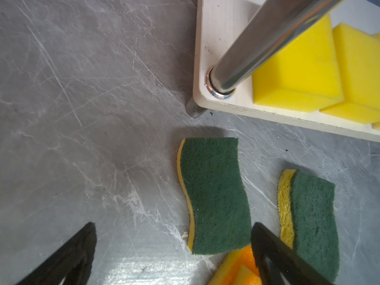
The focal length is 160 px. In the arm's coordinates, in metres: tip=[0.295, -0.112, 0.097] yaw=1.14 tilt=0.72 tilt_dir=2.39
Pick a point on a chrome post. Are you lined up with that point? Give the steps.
Chrome post: pixel (261, 45)
Going straight down, the gripper lands at: (151, 207)
Offset right in the picture ≈ 0.044 m
Offset up in the picture ≈ 0.101 m
Picture right, in the arm's axes = (cos(yaw), sin(yaw)) = (cos(1.14), sin(1.14)) = (0.418, 0.909)
Picture up, in the arm's axes = (-sin(yaw), cos(yaw)) = (-0.909, 0.418)
Move = offset right · picture right + offset up · picture up = 0.044 · (0.418, 0.909) + 0.101 · (-0.909, 0.418) = (-0.073, 0.082) m
Target = tip + move = (0.295, -0.112) + (-0.073, 0.082) = (0.222, -0.030) m
Distance to move = √((-0.073)² + 0.082²) = 0.110 m
Lined up (within 0.02 m)? 0.110 ≥ 0.02, so no
